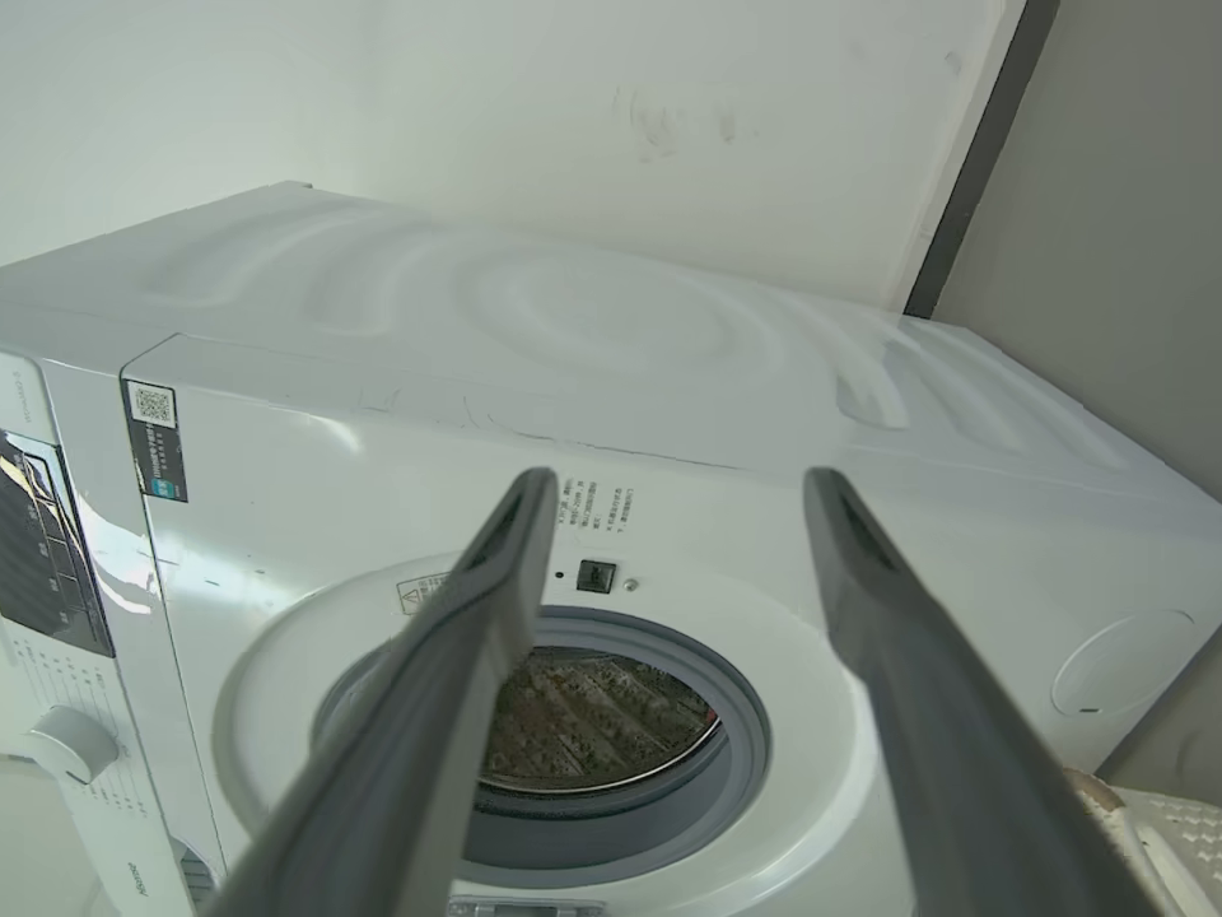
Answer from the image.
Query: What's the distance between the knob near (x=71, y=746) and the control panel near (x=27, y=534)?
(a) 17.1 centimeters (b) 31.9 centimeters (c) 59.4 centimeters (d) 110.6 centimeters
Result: (a) 17.1 centimeters
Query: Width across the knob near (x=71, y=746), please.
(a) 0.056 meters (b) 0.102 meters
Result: (a) 0.056 meters
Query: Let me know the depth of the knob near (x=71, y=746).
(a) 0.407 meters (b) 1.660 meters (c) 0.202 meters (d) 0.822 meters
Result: (a) 0.407 meters
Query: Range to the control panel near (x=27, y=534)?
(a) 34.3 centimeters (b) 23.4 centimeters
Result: (a) 34.3 centimeters
